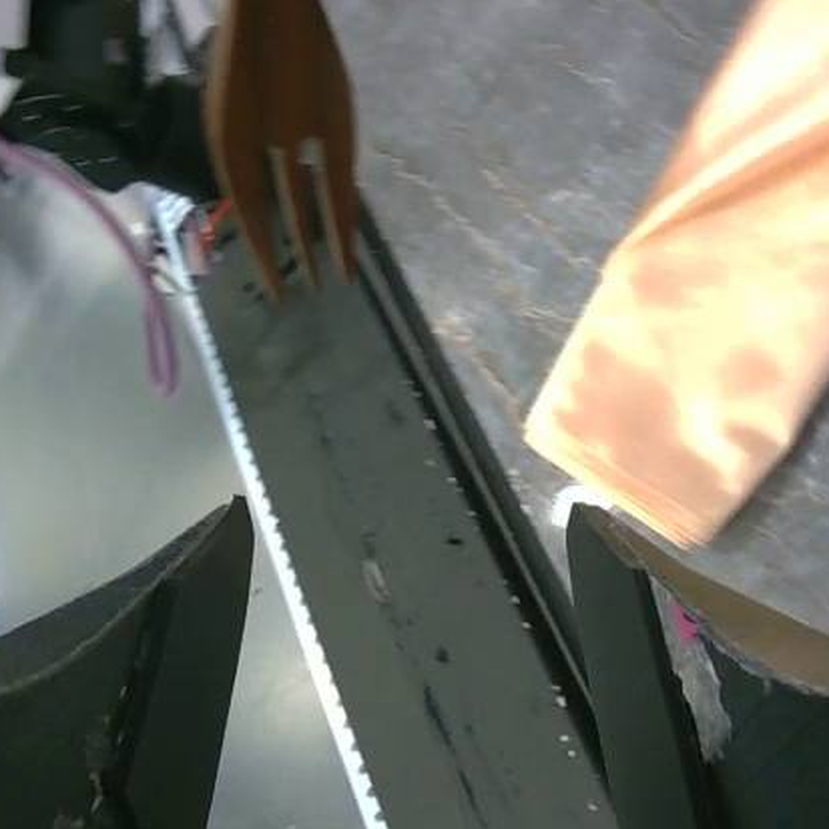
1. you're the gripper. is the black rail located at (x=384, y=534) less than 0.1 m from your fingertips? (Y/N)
N
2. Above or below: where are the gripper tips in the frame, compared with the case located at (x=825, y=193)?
In the frame, the gripper tips are below the case located at (x=825, y=193).
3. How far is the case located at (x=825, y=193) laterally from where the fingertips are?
Approximately 0.135 m right.
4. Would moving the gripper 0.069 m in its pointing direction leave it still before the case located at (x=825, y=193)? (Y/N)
Y
